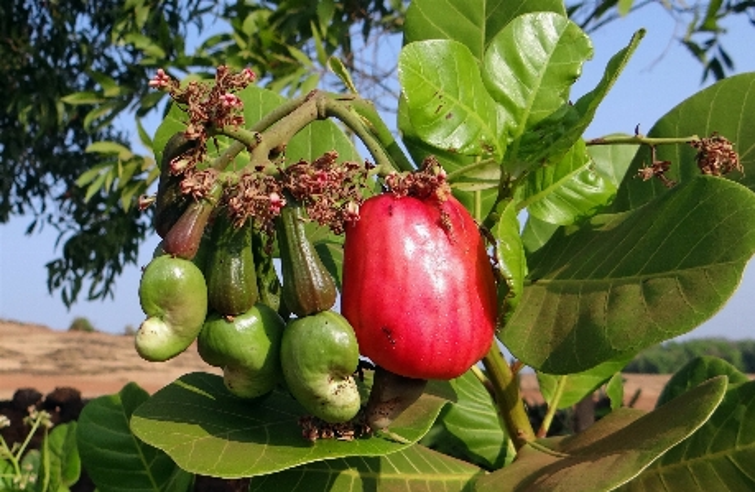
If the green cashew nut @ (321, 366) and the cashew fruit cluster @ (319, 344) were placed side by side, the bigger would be the cashew fruit cluster.
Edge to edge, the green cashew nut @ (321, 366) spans three centimetres.
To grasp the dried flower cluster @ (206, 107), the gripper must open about four centimetres.
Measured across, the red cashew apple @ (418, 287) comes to six centimetres.
